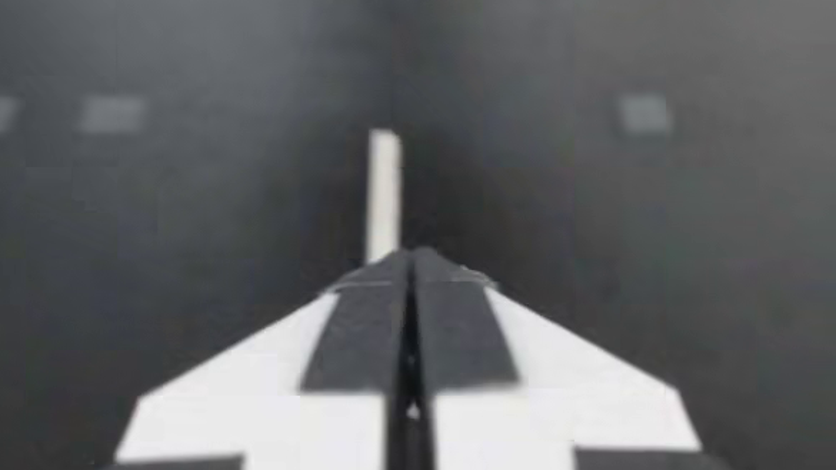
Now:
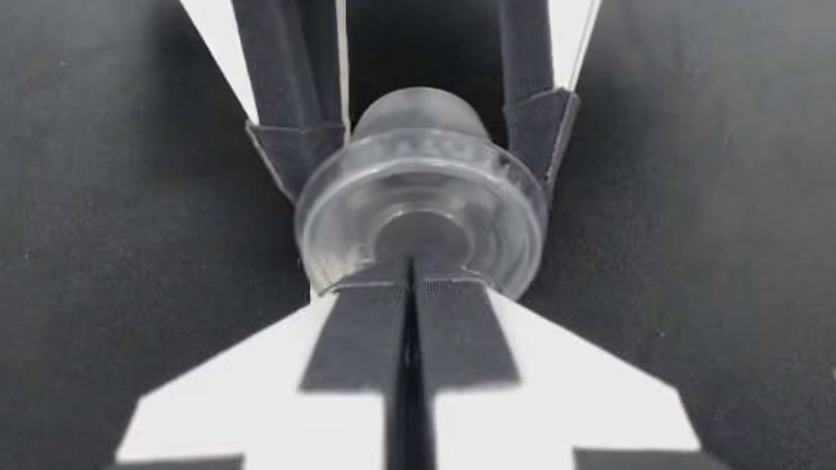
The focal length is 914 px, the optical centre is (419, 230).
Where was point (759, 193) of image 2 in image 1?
[658, 368]
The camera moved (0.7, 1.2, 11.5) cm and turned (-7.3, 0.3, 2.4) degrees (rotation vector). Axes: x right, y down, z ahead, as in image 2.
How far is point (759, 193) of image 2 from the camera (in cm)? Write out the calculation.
In image 1: (658, 368)
Lens distortion: small
Corrected for the turn = (658, 368) rotated by (7.3, -0.3, -2.4) degrees = (654, 241)
Disparity in x = 654 - 759 = -105 px
Pixels from centre = 654 - 419 = 235 px
Depth = (focal length × move right - pixels from centre × move ahead) / disparity = (914 × 0.7 - 235 × 11.5) / (-105) = (639.8 - 2702.5) / (-105) = -2062.7 / (-105) = 19.6 cm
